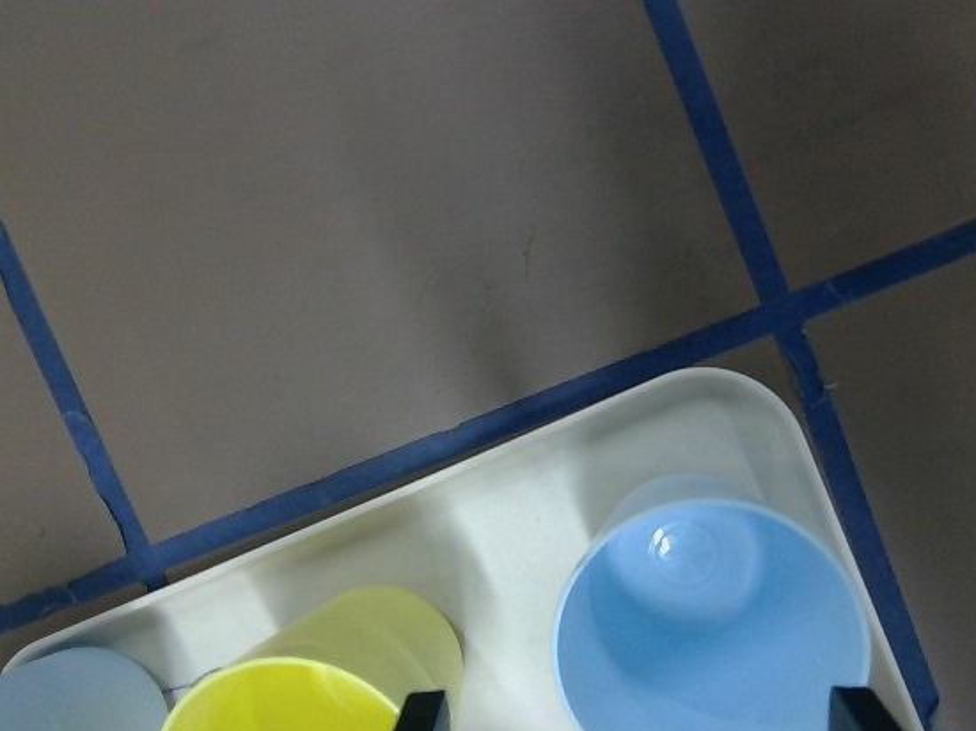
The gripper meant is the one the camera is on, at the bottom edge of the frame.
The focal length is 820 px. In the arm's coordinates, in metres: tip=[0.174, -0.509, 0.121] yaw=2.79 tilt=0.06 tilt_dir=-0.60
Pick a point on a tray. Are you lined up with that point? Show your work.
Tray: at (487, 536)
Where the gripper would land: (631, 563)
Error right in the image ≈ -0.049 m
Error up in the image ≈ 0.009 m
Image right, in the arm's axes = (cos(yaw), sin(yaw)) = (cos(2.79), sin(2.79)) = (-0.939, 0.344)
Image up, in the arm's axes = (-sin(yaw), cos(yaw)) = (-0.344, -0.939)
Move = error right × image right + error up × image up = -0.049 × (-0.939, 0.344) + 0.009 × (-0.344, -0.939) = (0.043, -0.025) m
New position = tip + move = (0.174, -0.509) + (0.043, -0.025) = (0.217, -0.534) m
Length of the move = √(0.043² + (-0.025)²) = 0.050 m
Lined up (within 0.02 m)? 0.050 ≥ 0.02, so no
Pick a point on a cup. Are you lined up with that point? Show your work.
Cup: at (712, 621)
Where the gripper would land: (631, 563)
Error right in the image ≈ 0.028 m
Error up in the image ≈ -0.021 m
Image right, in the arm's axes = (cos(yaw), sin(yaw)) = (cos(2.79), sin(2.79)) = (-0.939, 0.344)
Image up, in the arm's axes = (-sin(yaw), cos(yaw)) = (-0.344, -0.939)
Move = error right × image right + error up × image up = 0.028 × (-0.939, 0.344) + (-0.021) × (-0.344, -0.939) = (-0.019, 0.029) m
New position = tip + move = (0.174, -0.509) + (-0.019, 0.029) = (0.155, -0.480) m
Length of the move = √((-0.019)² + 0.029²) = 0.035 m
Lined up (within 0.02 m)? 0.035 ≥ 0.02, so no
